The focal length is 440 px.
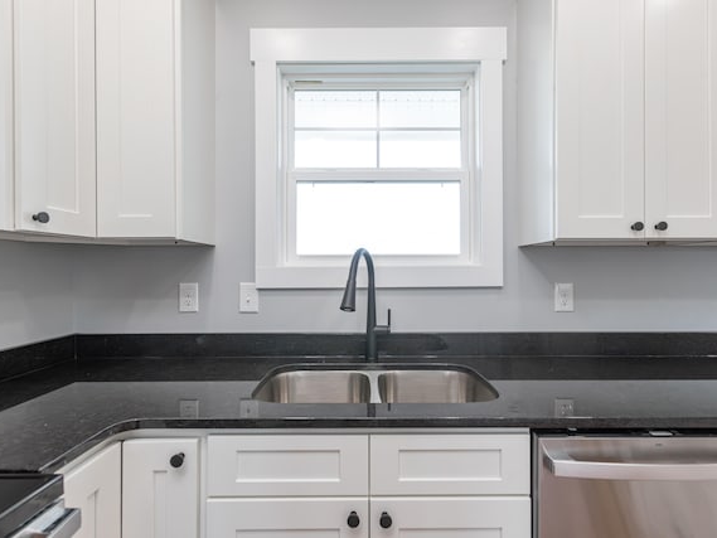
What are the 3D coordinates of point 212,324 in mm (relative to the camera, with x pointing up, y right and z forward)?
(-234, -616, 1848)

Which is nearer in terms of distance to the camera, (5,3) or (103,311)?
(5,3)

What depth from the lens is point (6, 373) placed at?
59.0 inches

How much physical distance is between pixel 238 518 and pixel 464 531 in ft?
1.91

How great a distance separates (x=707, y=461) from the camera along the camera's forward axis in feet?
3.49

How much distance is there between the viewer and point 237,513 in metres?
1.13

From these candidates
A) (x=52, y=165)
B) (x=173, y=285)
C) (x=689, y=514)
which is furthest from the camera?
(x=173, y=285)

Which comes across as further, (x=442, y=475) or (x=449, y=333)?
(x=449, y=333)

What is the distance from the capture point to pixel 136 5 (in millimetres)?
1481

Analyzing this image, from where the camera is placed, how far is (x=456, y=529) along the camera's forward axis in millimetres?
1125

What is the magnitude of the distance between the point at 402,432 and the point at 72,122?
137 cm

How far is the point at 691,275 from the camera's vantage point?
1.81 m

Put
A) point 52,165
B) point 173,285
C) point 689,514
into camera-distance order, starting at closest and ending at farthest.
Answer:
point 689,514 → point 52,165 → point 173,285

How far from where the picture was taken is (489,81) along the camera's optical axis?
71.0 inches

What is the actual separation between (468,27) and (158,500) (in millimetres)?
1995

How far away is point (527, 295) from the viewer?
183 centimetres

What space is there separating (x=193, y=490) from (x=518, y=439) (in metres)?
0.85

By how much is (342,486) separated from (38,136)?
1274mm

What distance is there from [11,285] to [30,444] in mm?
831

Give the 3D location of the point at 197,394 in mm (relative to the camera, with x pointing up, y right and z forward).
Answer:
(-374, -478, 1302)

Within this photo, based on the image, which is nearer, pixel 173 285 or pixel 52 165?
pixel 52 165

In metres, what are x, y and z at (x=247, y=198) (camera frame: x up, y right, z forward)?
(0.30, -0.47, 1.85)

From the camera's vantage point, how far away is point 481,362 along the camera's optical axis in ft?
5.67
